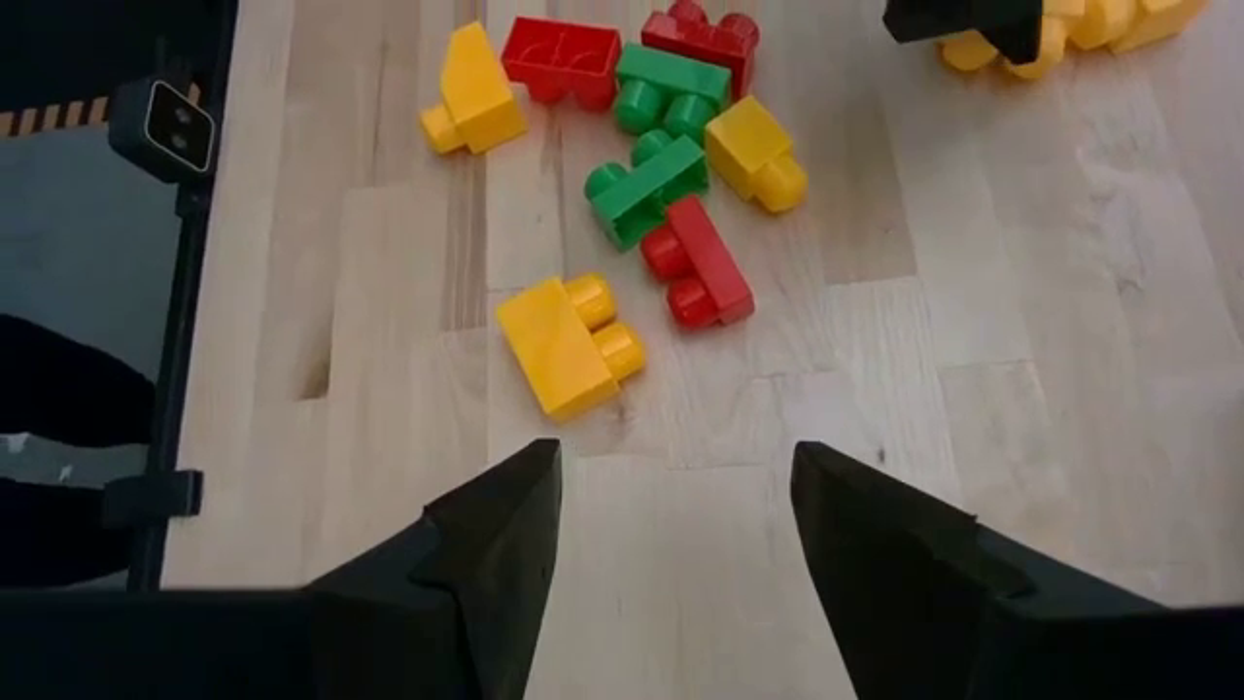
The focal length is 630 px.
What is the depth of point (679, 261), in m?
0.326
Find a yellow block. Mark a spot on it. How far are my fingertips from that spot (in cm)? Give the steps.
Where the fingertips would meet: pixel (686, 461), depth ≈ 10.9 cm
Yellow block: pixel (477, 119), depth ≈ 35.9 cm
Ahead = object depth − fingertip depth = 35.9 − 10.9 = 25.0 cm
Right of the fingertips ≈ -9.5 cm
Down from the fingertips ≈ -15.3 cm
Total distance = √(ahead² + right² + down²) = √(25.0² + (-9.5)² + (-15.3)²) = 30.8 cm
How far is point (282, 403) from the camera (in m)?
0.357
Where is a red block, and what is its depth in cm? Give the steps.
Location: (689, 259)
Opposite edges: (666, 213), (722, 324)
Size in the image = √((722 − 666)² + (324 − 213)²) = 124 px
True size ≈ 6.4 cm
Depth = focal length × true size / size in the image = 630 × 6.4 / 124 = 32.5 cm
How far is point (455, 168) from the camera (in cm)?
38.4
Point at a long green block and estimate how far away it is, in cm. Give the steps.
Location: (675, 88)
Opposite edges: (621, 85), (719, 111)
Size in the image = √((719 − 621)² + (111 − 85)²) = 101 px
True size ≈ 5.7 cm
Depth = focal length × true size / size in the image = 630 × 5.7 / 101 = 35.6 cm
